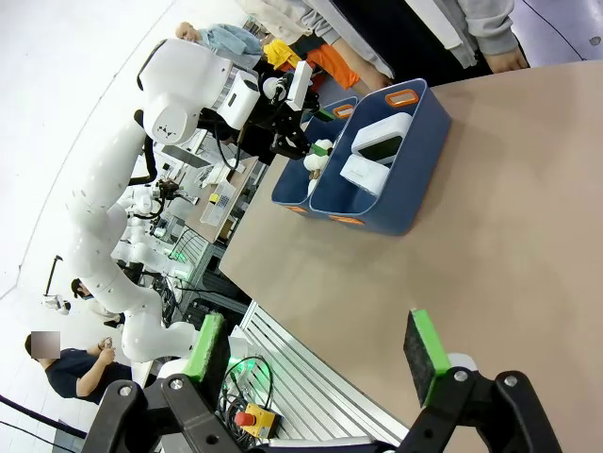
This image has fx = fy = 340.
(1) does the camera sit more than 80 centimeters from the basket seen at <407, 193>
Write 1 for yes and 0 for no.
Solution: 0
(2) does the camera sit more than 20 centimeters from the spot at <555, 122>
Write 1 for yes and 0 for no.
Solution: 1
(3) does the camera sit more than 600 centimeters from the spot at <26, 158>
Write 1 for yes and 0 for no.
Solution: 0
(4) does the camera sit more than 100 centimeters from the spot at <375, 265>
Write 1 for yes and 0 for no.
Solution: 0
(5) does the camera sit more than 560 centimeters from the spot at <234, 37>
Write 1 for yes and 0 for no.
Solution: 0
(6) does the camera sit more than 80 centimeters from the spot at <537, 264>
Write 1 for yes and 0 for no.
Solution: 0
